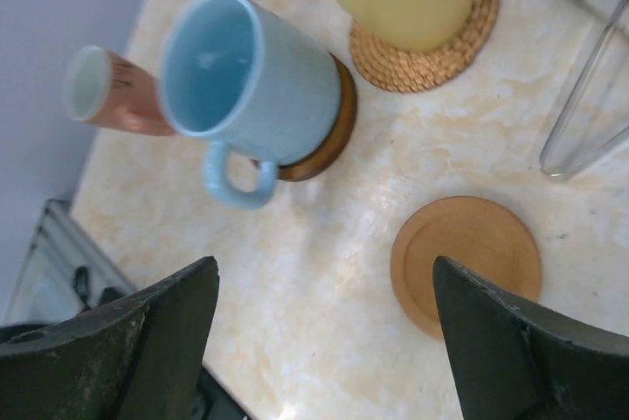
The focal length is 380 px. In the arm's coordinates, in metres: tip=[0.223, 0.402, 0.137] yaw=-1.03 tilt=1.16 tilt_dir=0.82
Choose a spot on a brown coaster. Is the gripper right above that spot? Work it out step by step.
Brown coaster: pixel (462, 227)
Spot straight below the gripper: (419, 275)
Offset right in the image ≈ 0.029 m
Offset up in the image ≈ 0.029 m
Image right, in the arm's axes = (cos(yaw), sin(yaw)) = (cos(-1.03), sin(-1.03)) = (0.515, -0.857)
Image up, in the arm's axes = (-sin(yaw), cos(yaw)) = (0.857, 0.515)
Move = offset right · image right + offset up · image up = 0.029 · (0.515, -0.857) + 0.029 · (0.857, 0.515) = (0.040, -0.010) m
New position = tip + move = (0.223, 0.402) + (0.040, -0.010) = (0.263, 0.392) m
Distance to move = √(0.040² + (-0.010)²) = 0.041 m
Lined up (within 0.02 m)? 0.041 ≥ 0.02, so no
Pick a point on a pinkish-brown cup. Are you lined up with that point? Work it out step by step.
Pinkish-brown cup: pixel (110, 100)
Spot straight below the gripper: (419, 275)
Offset right in the image ≈ -0.236 m
Offset up in the image ≈ 0.150 m
Image right, in the arm's axes = (cos(yaw), sin(yaw)) = (cos(-1.03), sin(-1.03)) = (0.515, -0.857)
Image up, in the arm's axes = (-sin(yaw), cos(yaw)) = (0.857, 0.515)
Move = offset right · image right + offset up · image up = -0.236 · (0.515, -0.857) + 0.150 · (0.857, 0.515) = (0.007, 0.280) m
New position = tip + move = (0.223, 0.402) + (0.007, 0.280) = (0.230, 0.682) m
Distance to move = √(0.007² + 0.280²) = 0.280 m
Lined up (within 0.02 m)? 0.280 ≥ 0.02, so no
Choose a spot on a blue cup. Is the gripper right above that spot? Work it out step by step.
Blue cup: pixel (249, 87)
Spot straight below the gripper: (419, 275)
Offset right in the image ≈ -0.063 m
Offset up in the image ≈ 0.103 m
Image right, in the arm's axes = (cos(yaw), sin(yaw)) = (cos(-1.03), sin(-1.03)) = (0.515, -0.857)
Image up, in the arm's axes = (-sin(yaw), cos(yaw)) = (0.857, 0.515)
Move = offset right · image right + offset up · image up = -0.063 · (0.515, -0.857) + 0.103 · (0.857, 0.515) = (0.056, 0.107) m
New position = tip + move = (0.223, 0.402) + (0.056, 0.107) = (0.279, 0.509) m
Distance to move = √(0.056² + 0.107²) = 0.121 m
Lined up (within 0.02 m)? 0.121 ≥ 0.02, so no
